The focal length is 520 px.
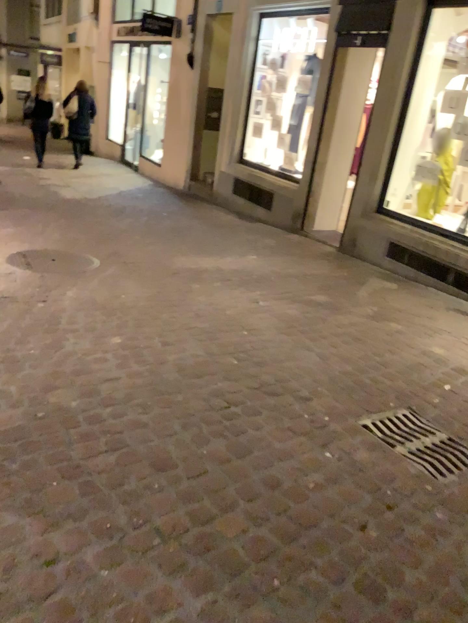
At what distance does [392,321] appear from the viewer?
3.77 meters

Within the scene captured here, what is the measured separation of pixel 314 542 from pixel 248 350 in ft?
4.74

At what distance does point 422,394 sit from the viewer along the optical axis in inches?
110

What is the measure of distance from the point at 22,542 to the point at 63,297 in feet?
6.94

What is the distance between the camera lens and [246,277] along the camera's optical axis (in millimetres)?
4422

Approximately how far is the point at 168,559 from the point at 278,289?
2.84 metres

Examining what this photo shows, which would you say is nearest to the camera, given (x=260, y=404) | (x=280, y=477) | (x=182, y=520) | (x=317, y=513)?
(x=182, y=520)

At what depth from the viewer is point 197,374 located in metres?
2.67

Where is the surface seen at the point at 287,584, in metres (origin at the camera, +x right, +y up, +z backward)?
(0.16, -0.83, -1.53)

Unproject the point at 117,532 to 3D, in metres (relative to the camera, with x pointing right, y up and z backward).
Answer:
(-0.36, -0.72, -1.63)

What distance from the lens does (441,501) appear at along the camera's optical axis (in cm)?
198

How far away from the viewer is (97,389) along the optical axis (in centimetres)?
239

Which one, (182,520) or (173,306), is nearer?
(182,520)

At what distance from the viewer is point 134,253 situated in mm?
4684

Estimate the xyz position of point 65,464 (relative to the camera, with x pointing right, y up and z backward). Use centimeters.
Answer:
(-61, -58, -188)

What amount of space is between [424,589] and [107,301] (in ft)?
8.27

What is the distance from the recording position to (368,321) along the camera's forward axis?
3723mm

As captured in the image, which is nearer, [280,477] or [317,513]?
[317,513]

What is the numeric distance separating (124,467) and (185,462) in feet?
0.76

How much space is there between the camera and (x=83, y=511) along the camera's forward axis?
5.54 ft

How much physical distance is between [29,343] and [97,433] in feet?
2.91

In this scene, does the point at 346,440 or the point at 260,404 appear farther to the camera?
the point at 260,404

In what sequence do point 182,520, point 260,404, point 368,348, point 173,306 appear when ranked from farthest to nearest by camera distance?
point 173,306 > point 368,348 > point 260,404 > point 182,520
